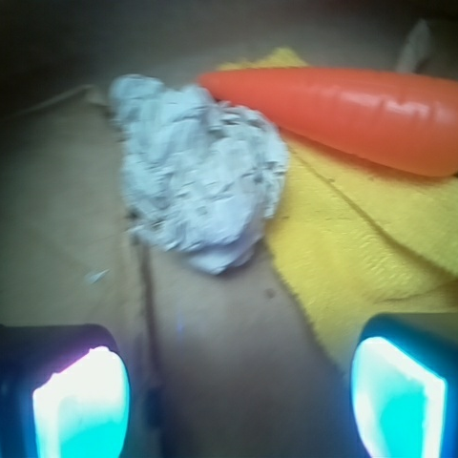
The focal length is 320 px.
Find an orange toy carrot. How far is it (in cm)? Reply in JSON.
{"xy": [419, 124], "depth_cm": 8.9}
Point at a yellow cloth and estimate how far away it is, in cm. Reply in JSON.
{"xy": [368, 239], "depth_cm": 10.6}
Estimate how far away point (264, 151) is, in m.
0.089
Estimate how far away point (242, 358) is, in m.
0.109
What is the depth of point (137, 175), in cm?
9.0
